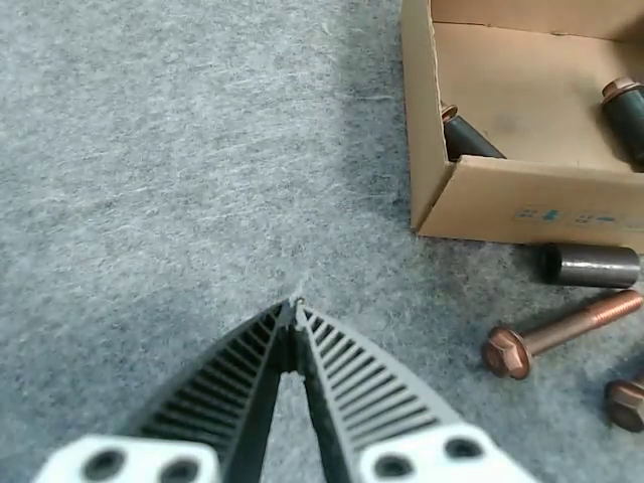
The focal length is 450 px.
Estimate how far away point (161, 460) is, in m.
0.07
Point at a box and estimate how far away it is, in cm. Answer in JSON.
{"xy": [524, 65], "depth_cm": 25.4}
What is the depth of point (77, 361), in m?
0.17
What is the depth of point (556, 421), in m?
0.17
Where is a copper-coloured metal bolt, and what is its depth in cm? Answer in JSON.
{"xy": [625, 394], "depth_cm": 16.5}
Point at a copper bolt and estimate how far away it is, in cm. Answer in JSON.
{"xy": [508, 351], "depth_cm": 16.7}
